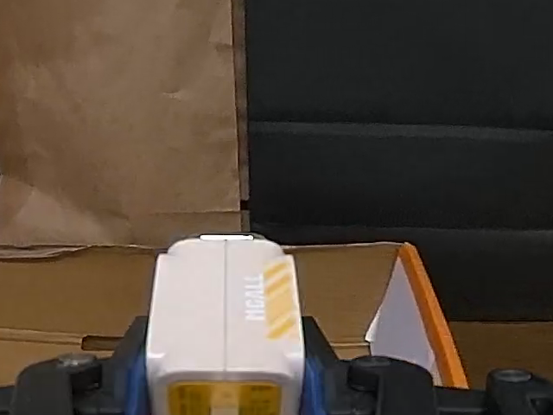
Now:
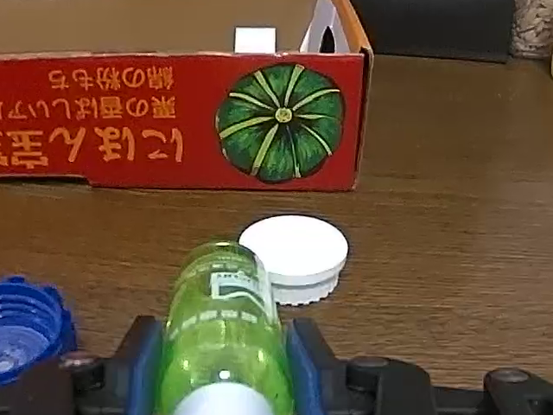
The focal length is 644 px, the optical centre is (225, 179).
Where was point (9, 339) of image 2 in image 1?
out of view
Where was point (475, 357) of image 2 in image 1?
out of view
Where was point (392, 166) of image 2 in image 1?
out of view
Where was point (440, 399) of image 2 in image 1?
on the gripper
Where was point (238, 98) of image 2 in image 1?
out of view
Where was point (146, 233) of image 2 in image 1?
out of view
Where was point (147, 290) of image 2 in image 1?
out of view
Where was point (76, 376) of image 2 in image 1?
on the gripper
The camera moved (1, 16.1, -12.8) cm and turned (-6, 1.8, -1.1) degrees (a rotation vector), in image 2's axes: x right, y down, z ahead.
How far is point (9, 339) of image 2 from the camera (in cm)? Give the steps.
In image 1: out of view, so can't triangulate
Estimated depth ≈ 20.4 cm
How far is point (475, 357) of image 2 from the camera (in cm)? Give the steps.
In image 1: out of view, so can't triangulate
Estimated depth ≈ 20.9 cm
